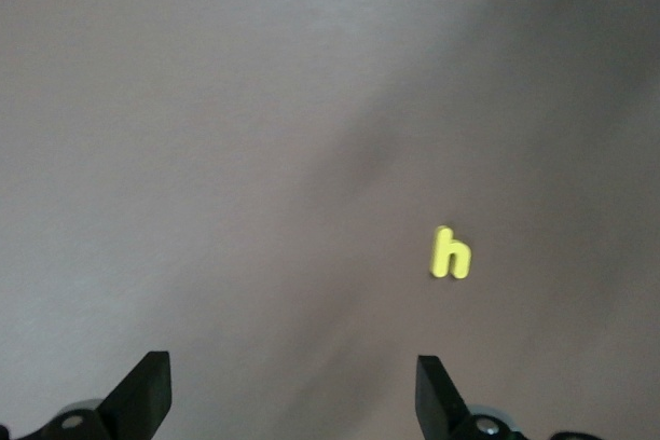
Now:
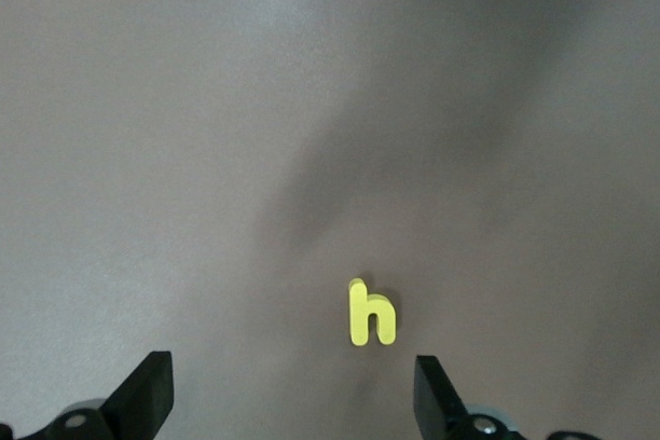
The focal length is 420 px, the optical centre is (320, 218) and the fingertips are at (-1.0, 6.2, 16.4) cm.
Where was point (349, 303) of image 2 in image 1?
[437, 243]
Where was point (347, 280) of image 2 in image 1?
[435, 226]
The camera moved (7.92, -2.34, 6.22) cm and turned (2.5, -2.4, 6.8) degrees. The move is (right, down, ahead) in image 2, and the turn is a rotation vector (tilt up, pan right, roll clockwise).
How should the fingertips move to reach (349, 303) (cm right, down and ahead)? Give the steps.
Match in image 1: (437, 243)
Lens distortion: small
Without the rotation = (437, 243) rotated by (-2.5, 2.4, -6.8) degrees = (460, 247)
Parallax in x = 460 − 349 = 111 px
Pixels from centre = 460 − 320 = 140 px
Depth = (focal length × move right − pixels from centre × move ahead) / parallax = (420 × 7.92 − 140 × 6.22) / 111 = (3326.4 − 870.8) / 111 = 2455.6 / 111 = 22.1 cm
Right of the camera = (x − centre x) × depth / focal length = (349 − 320) × 22.1 / 420 = 1.5 cm
Down from the camera = (y − centre y) × depth / focal length = (303 − 218) × 22.1 / 420 = 4.5 cm
From the fingertips = (right, down, depth) − fingertips = (1.5, 4.5, 22.1) − (-1.0, 6.2, 16.4) = (2.5, -1.7, 5.7) cm
Is that point where the fingertips would close? no
